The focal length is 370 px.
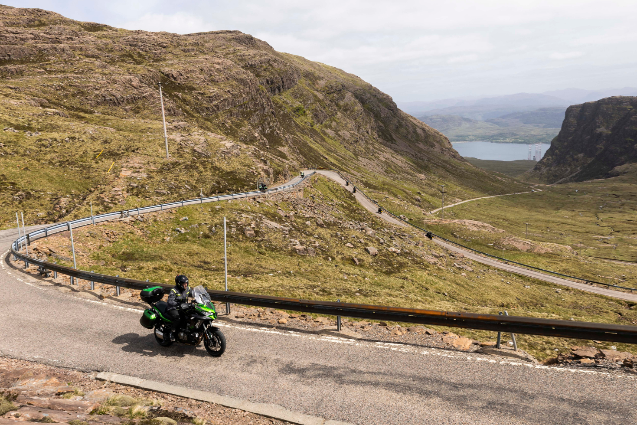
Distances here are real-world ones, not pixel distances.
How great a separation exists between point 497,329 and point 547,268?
8485 cm

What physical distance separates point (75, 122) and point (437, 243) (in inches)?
2767

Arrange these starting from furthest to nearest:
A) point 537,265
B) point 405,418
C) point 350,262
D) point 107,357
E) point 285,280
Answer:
point 537,265
point 350,262
point 285,280
point 107,357
point 405,418

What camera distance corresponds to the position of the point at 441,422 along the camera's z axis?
9.41m

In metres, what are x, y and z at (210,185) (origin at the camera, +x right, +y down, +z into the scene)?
(-16.27, -4.12, 51.87)

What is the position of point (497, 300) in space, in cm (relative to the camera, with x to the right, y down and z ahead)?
(1985, 982, 4591)

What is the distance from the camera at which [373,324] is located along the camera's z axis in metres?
15.2

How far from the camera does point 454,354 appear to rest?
484 inches

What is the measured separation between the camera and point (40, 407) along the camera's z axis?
830 centimetres

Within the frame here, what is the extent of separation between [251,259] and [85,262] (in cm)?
1461

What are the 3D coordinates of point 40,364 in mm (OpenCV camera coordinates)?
(-8901, 4793, 10956)

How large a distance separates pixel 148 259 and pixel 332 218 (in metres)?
33.1

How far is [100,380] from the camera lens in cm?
1057

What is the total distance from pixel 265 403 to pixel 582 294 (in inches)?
2856

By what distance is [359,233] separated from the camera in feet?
182

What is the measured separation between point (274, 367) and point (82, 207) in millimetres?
36446

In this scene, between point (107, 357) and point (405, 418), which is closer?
point (405, 418)

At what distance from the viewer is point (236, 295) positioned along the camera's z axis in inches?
591

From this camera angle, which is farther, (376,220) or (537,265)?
(537,265)

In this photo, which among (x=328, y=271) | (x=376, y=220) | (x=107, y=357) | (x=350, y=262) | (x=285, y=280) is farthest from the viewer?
(x=376, y=220)

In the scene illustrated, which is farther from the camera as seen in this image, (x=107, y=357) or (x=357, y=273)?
(x=357, y=273)

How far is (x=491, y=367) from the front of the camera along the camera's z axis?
459 inches

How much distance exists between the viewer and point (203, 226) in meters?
36.6
